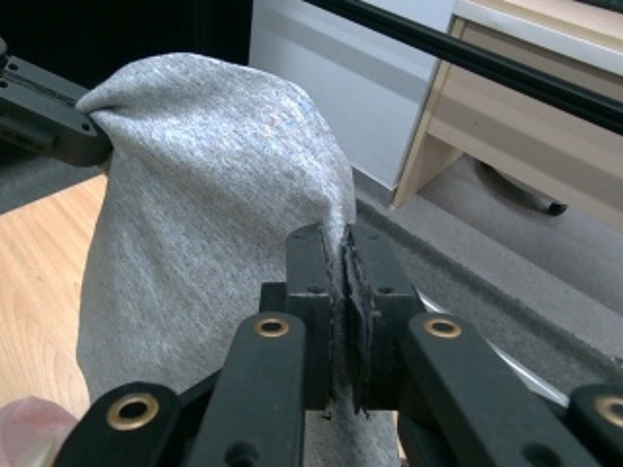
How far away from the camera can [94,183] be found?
58.6cm

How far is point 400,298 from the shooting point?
0.08 metres

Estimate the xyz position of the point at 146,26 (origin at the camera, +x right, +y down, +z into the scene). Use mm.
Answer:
(-526, -663, 1325)

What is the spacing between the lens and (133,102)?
139 millimetres

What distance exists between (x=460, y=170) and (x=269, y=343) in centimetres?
185.9

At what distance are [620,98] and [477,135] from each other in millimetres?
354

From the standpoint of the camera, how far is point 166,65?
0.426 ft

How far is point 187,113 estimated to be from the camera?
0.432ft

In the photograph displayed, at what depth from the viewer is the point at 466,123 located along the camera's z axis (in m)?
1.26

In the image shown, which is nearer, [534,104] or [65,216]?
[65,216]

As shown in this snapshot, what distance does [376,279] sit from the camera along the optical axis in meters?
0.08

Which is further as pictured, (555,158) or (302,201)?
(555,158)

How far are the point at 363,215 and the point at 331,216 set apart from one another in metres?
1.42

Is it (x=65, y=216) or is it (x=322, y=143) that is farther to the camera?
(x=65, y=216)

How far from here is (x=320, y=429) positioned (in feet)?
0.31

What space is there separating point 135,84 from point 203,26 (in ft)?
4.51

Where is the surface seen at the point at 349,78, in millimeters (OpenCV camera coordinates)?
(126, -518, 1417)
